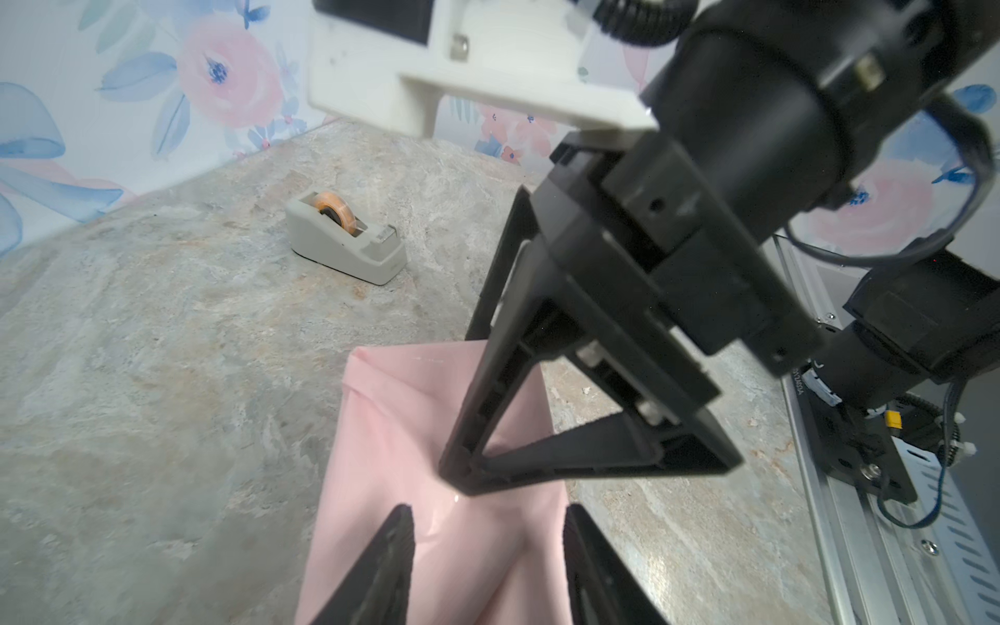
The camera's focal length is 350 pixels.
you're the gripper. is the pink paper at (x=411, y=422) less than 0.061 meters from your fingertips? True or false? True.
To get my fingers lined up with the beige tape dispenser at (x=346, y=238), which way and how far do I move sideways? [m] About 0.141 meters to the left, I think.
How far forward, along the gripper's axis, is the beige tape dispenser at (x=346, y=238) from the tips of the jaws? [m] The beige tape dispenser at (x=346, y=238): 0.287 meters.
